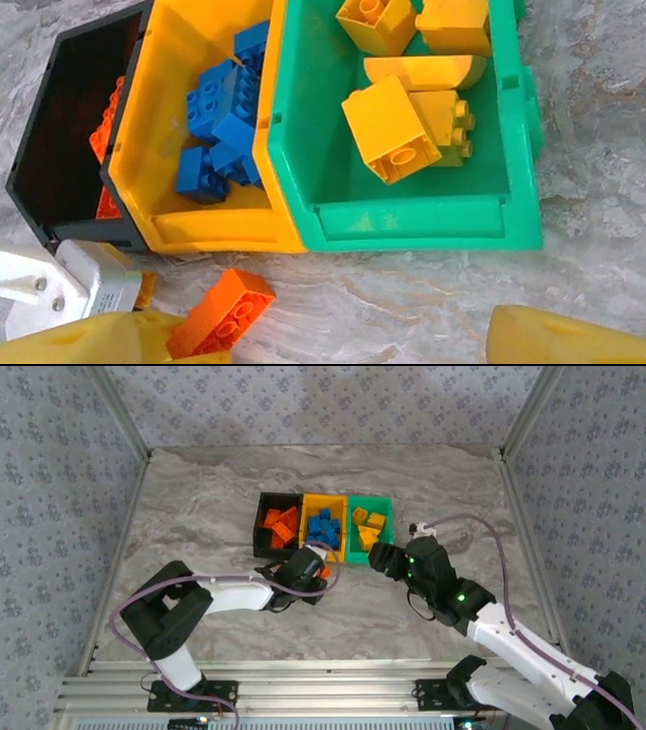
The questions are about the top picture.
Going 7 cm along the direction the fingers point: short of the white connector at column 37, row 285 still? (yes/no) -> yes
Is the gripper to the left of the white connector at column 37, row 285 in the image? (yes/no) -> no
